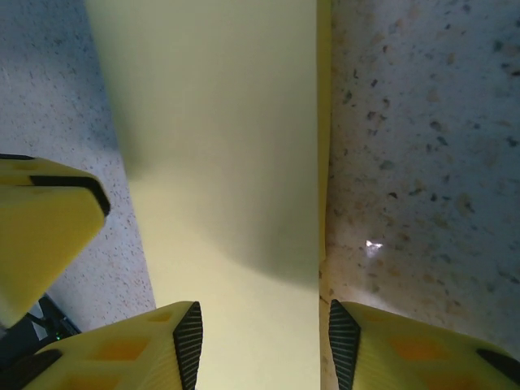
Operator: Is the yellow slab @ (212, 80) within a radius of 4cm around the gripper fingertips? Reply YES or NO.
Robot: NO.
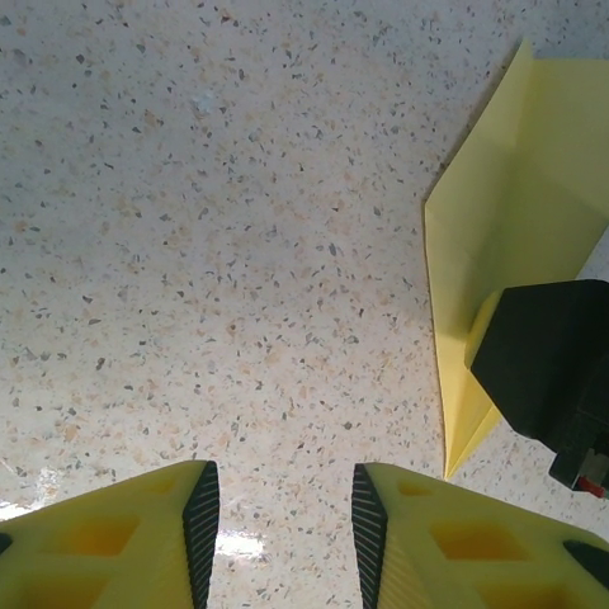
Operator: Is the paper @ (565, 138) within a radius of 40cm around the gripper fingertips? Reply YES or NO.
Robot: YES.
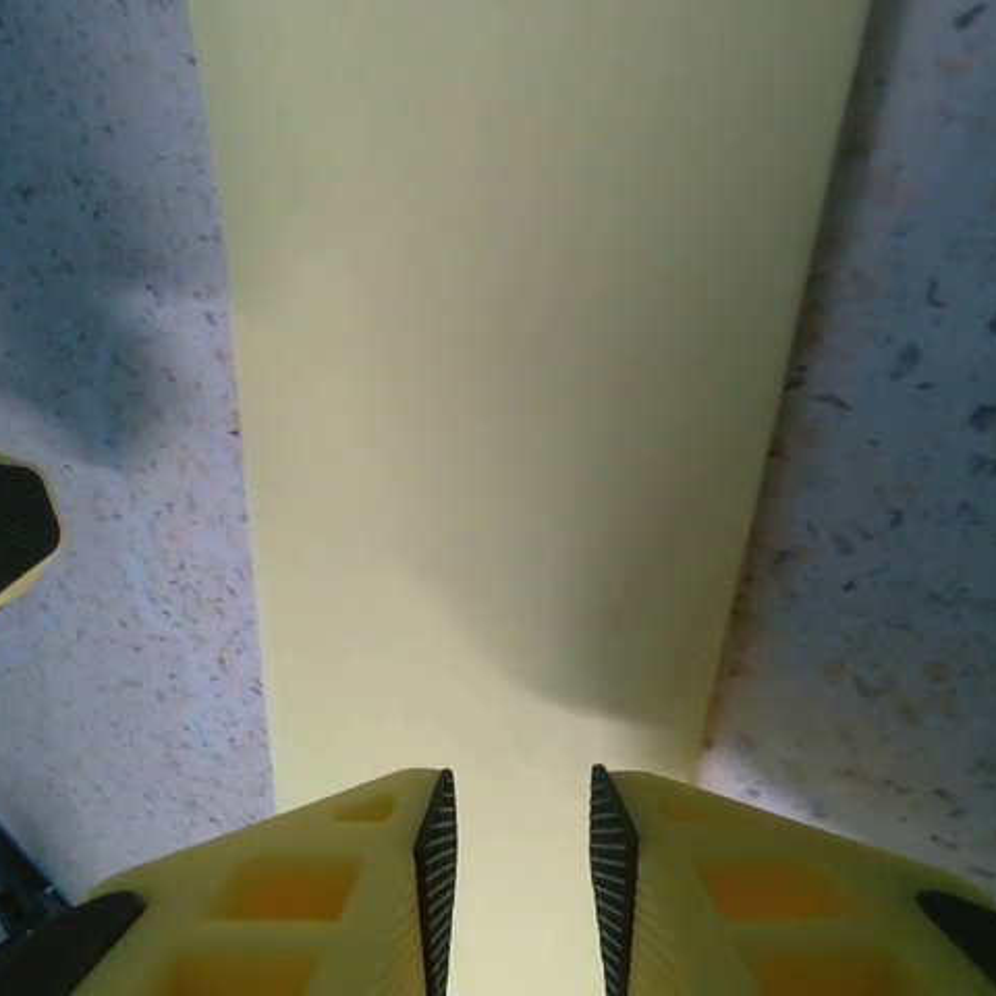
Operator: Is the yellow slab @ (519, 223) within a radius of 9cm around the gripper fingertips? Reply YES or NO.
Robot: YES.
